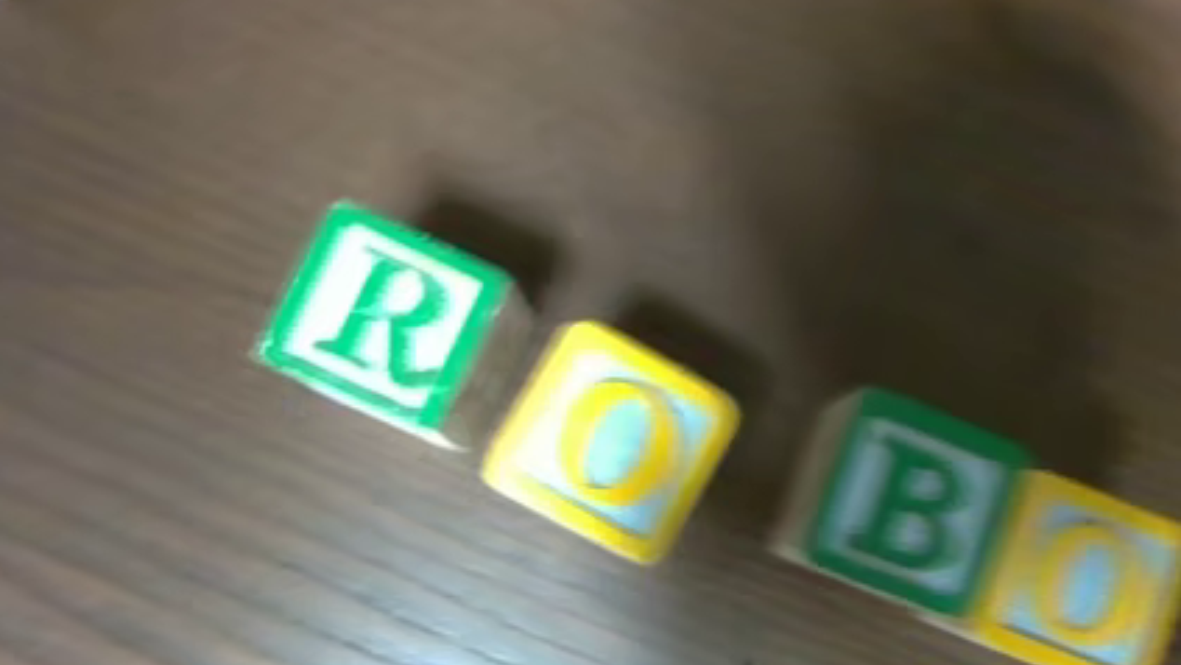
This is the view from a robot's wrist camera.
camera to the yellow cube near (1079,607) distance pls Estimated at 14.5 cm.
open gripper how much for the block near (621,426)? 3.2 cm
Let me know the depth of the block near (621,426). Roughly 14.2 cm.
